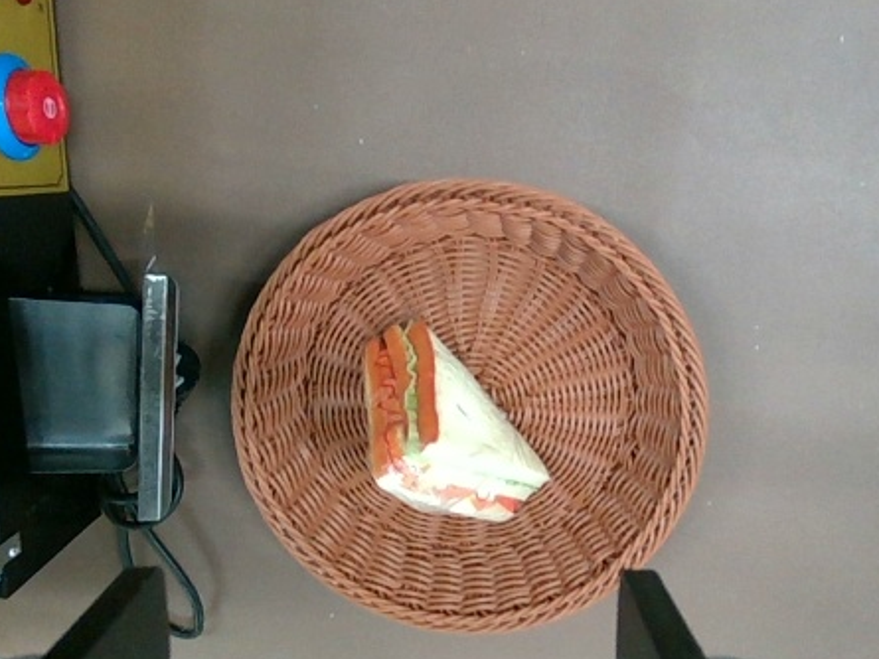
Tell me if the sandwich at (441, 433) is up or down from the round wicker basket at (609, 324) in this photo.
Answer: Down.
How should the gripper move sideways to get away from the round wicker basket at (609, 324): to the left or to the right?
Answer: Left.
Along the horizontal axis of the image, is the sandwich at (441, 433) left or right of the round wicker basket at (609, 324)?
Answer: Left.
